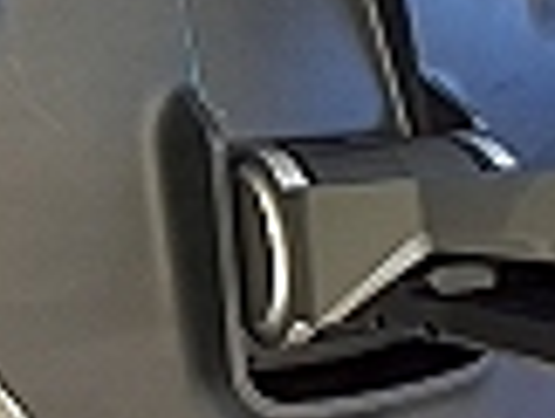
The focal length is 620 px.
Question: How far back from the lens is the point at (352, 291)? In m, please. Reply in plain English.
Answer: Its depth is about 0.322 m.

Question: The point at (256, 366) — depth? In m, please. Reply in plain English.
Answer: I'd say 0.444 m.

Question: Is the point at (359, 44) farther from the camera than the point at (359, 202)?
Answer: yes

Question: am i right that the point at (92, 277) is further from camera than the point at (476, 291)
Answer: yes

